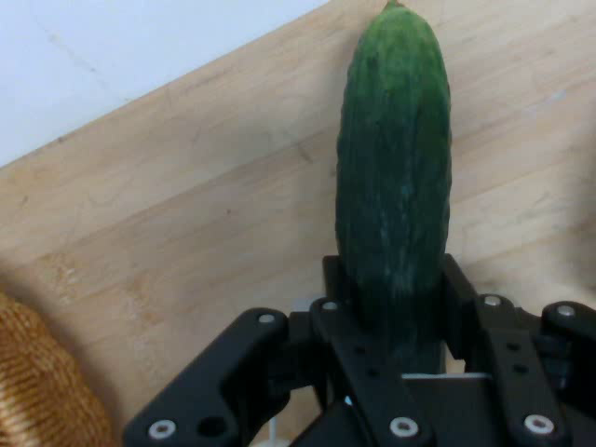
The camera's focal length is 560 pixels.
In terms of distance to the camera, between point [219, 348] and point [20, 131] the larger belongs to point [20, 131].
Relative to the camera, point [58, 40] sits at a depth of 23 centimetres.
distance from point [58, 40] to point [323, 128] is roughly 11 centimetres
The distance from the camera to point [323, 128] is 21 centimetres.
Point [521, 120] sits 20 centimetres from the camera.
